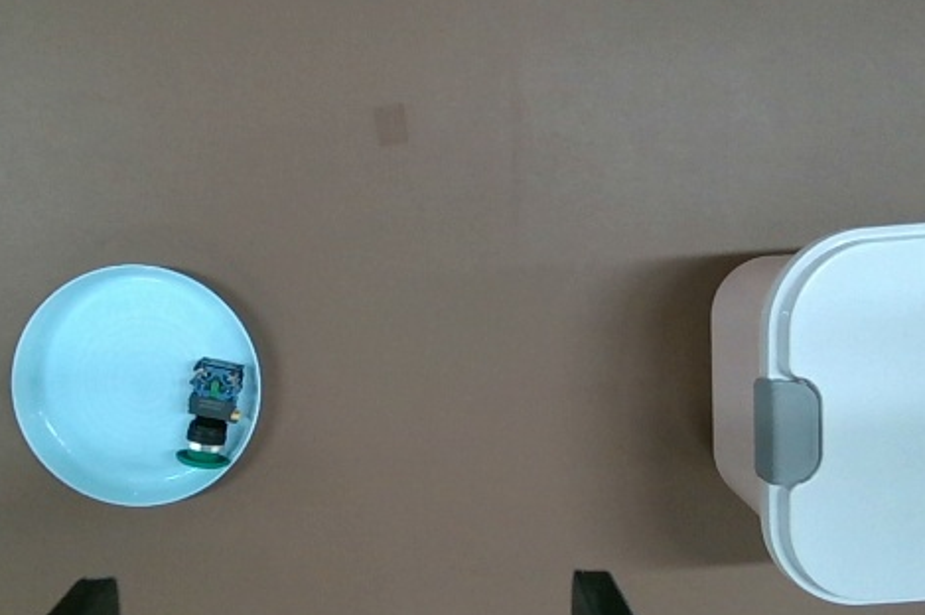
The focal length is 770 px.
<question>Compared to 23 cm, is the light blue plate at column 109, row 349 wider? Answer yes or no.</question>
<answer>no</answer>
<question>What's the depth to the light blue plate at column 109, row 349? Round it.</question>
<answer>The light blue plate at column 109, row 349 sits about 0.58 m away.</answer>
